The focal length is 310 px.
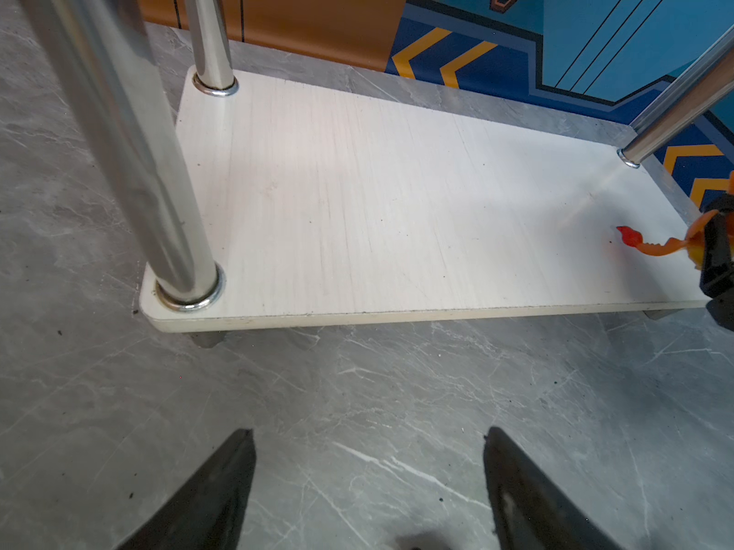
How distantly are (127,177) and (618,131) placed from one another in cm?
77.5

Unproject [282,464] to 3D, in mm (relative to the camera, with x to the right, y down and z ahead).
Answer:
(-51, 107, 190)

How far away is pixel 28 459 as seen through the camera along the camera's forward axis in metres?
0.160

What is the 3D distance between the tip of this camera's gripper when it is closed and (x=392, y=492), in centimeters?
13.2

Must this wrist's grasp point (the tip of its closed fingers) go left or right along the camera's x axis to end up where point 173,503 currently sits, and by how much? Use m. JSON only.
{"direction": "left", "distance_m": 0.041}

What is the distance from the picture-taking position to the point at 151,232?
0.112 metres

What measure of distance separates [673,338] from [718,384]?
57 millimetres

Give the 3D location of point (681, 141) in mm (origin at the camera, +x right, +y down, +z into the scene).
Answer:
(629, -250, 606)

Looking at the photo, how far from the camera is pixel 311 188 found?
21.1 centimetres

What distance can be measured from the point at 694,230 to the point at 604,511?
210 millimetres

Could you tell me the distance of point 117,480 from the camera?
0.545 ft

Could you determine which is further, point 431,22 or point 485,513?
point 431,22

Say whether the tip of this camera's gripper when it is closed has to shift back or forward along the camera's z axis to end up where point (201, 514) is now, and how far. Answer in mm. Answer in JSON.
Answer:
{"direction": "back", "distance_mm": 31}

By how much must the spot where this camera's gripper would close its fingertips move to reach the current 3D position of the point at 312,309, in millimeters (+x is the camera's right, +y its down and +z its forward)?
(-30, -32, 76)

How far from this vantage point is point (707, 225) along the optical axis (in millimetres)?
224

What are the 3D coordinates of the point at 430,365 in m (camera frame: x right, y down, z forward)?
(0.050, 0.067, 0.246)

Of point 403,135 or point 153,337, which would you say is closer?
point 153,337

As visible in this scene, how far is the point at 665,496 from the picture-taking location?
0.252 meters

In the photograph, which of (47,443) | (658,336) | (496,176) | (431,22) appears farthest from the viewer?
(431,22)

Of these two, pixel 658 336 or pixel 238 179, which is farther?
pixel 658 336

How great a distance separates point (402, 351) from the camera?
0.246 metres

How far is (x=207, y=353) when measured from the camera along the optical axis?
206 mm

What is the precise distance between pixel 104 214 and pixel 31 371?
0.107 m

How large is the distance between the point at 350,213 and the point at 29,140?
0.259 metres

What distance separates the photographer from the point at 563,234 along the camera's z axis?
0.267 metres

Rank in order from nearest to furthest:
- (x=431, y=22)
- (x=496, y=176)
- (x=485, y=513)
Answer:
(x=485, y=513), (x=496, y=176), (x=431, y=22)

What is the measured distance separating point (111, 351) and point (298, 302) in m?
0.125
